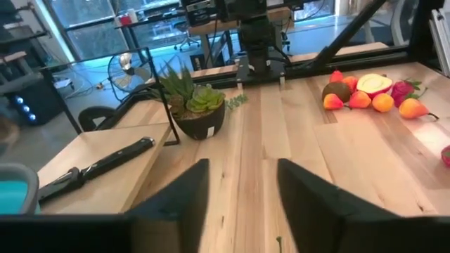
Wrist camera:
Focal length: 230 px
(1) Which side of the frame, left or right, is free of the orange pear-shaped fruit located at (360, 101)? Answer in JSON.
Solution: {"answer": "left"}
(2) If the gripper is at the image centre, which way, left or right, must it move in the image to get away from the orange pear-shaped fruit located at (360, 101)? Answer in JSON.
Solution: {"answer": "left"}
